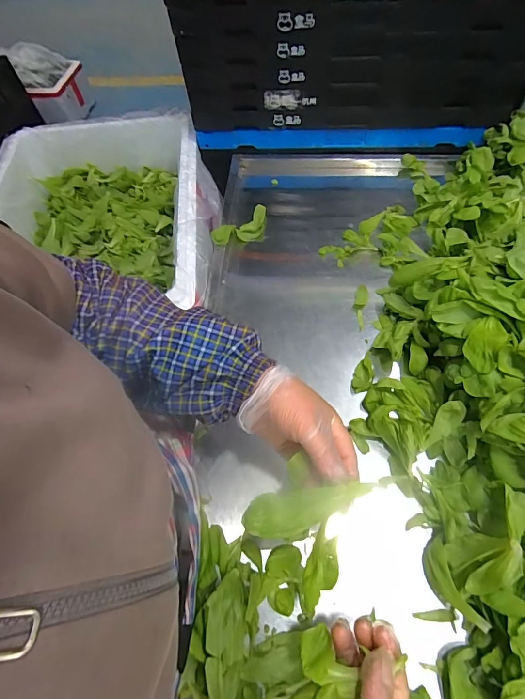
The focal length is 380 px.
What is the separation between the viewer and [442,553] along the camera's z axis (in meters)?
0.40

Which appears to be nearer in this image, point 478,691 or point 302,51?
point 478,691

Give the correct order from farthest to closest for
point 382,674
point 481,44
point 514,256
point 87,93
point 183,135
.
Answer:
point 87,93 → point 183,135 → point 481,44 → point 514,256 → point 382,674

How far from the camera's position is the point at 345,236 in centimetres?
64.9

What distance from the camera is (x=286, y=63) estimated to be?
2.042 feet

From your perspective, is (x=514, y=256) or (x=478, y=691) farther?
(x=514, y=256)

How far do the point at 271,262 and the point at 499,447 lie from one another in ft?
2.64

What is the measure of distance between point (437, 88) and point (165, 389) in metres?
0.71

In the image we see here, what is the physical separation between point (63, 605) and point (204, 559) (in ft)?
0.89

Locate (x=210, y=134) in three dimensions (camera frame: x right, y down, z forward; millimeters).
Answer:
(-97, -431, 731)

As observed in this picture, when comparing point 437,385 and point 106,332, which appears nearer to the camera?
point 106,332

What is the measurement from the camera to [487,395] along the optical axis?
1.332 feet

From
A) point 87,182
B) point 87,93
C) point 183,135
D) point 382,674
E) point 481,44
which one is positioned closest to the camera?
point 382,674

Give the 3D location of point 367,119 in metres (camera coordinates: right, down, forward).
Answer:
(0.208, -0.450, 0.690)

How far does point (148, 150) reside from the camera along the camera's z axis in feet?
2.69

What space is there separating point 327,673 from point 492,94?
0.88 metres

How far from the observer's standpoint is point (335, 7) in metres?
0.56

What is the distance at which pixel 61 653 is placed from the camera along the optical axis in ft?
0.58

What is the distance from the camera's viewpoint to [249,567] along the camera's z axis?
1.415 feet

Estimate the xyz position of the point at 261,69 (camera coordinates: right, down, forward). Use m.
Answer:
(0.002, -0.498, 0.636)

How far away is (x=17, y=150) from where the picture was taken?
0.81m

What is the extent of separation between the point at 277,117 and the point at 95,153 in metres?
0.41

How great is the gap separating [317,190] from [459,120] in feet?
1.00
